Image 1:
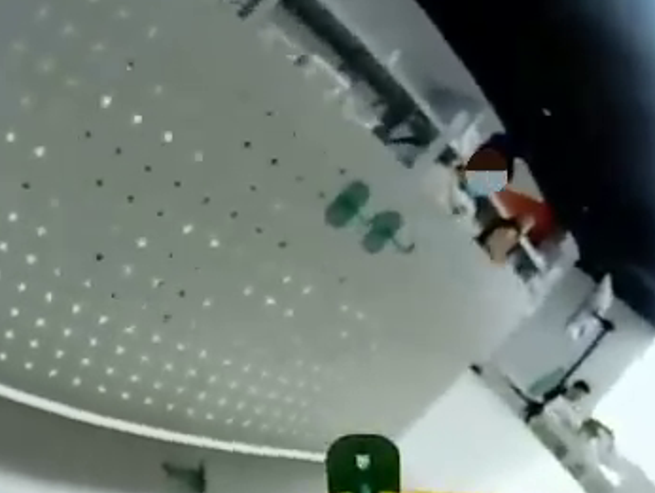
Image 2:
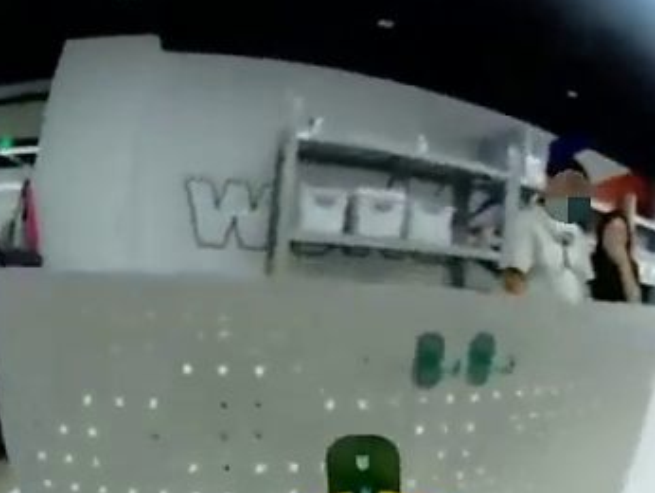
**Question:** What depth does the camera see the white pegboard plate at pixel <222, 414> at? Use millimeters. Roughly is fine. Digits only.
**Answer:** 260

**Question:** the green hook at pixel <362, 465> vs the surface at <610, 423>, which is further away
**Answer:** surface at <610, 423>

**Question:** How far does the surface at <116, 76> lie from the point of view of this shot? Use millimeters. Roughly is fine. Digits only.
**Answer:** 2421

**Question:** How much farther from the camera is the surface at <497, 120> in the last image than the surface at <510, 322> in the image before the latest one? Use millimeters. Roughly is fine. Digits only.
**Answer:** 2691

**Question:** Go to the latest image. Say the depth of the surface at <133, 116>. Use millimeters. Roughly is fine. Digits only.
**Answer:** 2473

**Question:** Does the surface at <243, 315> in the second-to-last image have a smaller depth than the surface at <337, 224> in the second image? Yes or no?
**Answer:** yes

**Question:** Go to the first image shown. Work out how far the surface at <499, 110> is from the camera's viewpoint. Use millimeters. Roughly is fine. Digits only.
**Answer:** 3471

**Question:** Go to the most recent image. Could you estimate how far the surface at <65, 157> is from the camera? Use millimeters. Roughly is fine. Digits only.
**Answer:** 2318

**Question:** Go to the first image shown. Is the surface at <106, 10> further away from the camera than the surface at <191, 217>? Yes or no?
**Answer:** no

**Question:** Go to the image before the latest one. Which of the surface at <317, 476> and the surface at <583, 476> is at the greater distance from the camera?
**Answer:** surface at <583, 476>

